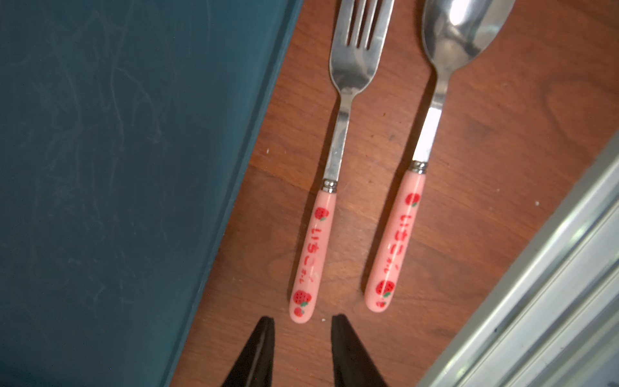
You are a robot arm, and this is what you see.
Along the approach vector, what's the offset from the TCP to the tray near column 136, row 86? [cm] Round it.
Approx. 6 cm.
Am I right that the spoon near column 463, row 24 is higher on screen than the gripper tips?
Yes.
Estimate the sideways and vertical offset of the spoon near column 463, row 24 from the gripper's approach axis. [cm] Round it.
Right 7 cm; up 11 cm.
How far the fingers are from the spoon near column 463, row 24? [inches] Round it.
Approx. 6 in.
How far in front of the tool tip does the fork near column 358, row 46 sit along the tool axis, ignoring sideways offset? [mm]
Approx. 57 mm.
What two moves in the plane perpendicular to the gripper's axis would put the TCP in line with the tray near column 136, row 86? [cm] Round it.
Left 8 cm; up 9 cm.
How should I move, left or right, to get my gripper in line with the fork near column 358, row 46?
Right.
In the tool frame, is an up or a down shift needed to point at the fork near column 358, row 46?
Up.
